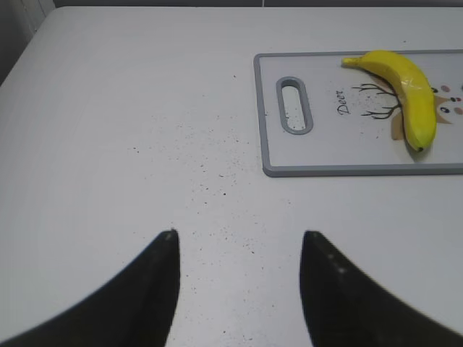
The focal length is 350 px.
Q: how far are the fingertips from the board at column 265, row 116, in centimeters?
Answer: 35cm
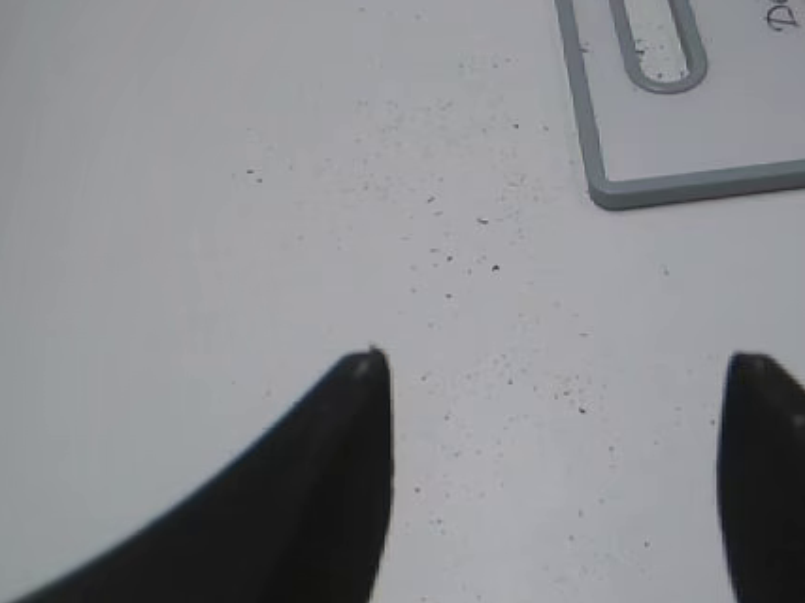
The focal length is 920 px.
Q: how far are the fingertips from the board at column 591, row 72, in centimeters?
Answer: 34cm
